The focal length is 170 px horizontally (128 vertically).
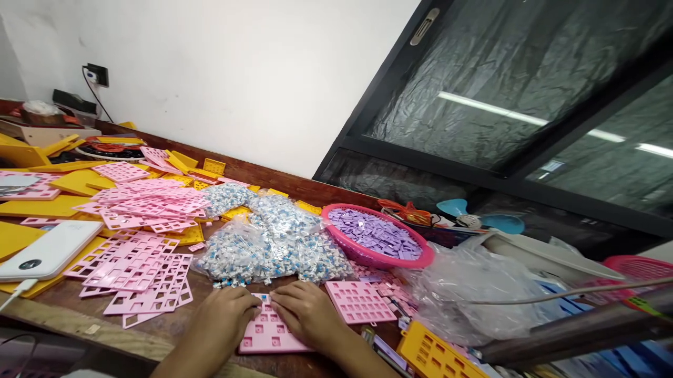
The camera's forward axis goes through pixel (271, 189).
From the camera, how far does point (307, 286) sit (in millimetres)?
331

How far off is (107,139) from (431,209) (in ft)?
5.169

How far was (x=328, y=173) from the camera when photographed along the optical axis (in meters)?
0.997

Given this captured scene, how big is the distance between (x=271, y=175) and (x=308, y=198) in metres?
0.235

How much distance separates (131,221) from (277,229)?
346 millimetres

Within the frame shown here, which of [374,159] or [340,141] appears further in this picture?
[374,159]

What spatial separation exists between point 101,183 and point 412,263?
95.0 centimetres

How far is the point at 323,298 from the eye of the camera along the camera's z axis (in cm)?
30.7

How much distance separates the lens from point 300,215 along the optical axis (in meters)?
0.523

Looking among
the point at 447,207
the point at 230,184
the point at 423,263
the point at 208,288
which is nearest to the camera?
the point at 208,288

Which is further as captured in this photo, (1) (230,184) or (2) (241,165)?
(2) (241,165)

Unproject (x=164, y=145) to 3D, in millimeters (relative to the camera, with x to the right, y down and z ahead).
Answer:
(-532, -289, 828)

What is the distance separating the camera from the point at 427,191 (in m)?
0.882

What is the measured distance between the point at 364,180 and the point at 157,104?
1.097 metres

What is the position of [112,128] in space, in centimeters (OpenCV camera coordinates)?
(-76.4, -38.6, 79.6)

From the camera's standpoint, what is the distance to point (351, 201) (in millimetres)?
819

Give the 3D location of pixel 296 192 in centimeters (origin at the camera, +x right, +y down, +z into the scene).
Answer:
(12.0, 1.6, 81.3)

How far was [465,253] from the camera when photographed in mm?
403

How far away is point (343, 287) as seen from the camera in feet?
1.382

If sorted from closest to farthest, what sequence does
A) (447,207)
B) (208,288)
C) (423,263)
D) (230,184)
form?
(208,288), (423,263), (230,184), (447,207)

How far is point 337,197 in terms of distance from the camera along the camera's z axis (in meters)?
0.803

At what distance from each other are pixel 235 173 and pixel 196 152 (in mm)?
226

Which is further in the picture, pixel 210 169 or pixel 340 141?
pixel 210 169
